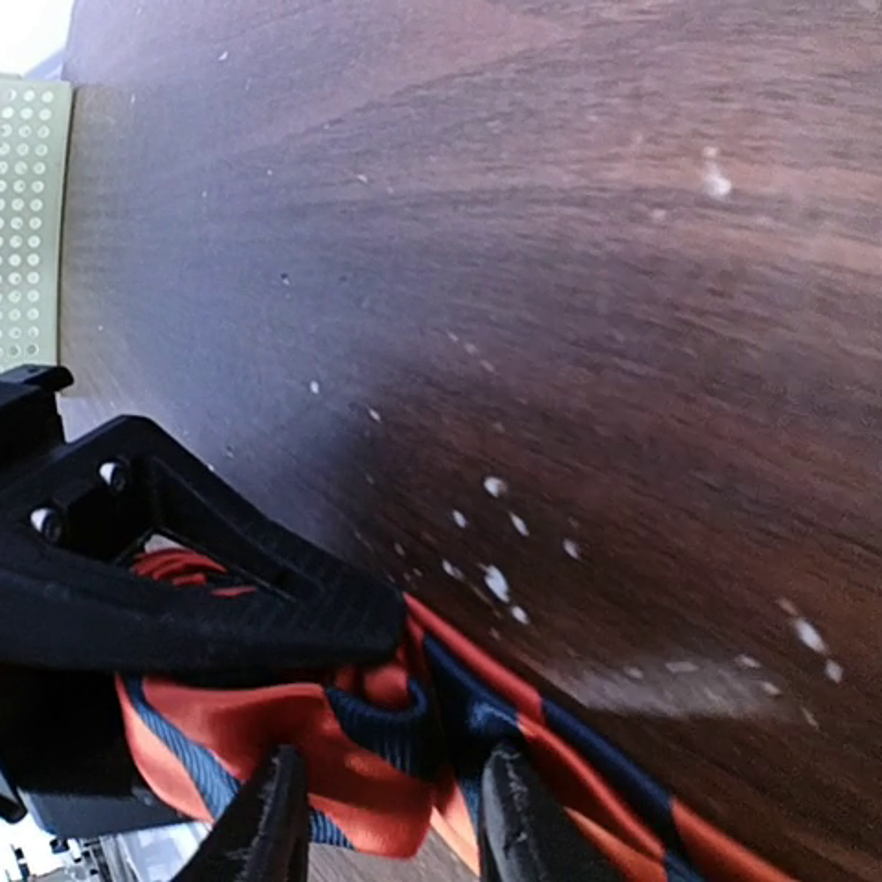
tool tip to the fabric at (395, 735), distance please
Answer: 7 millimetres.
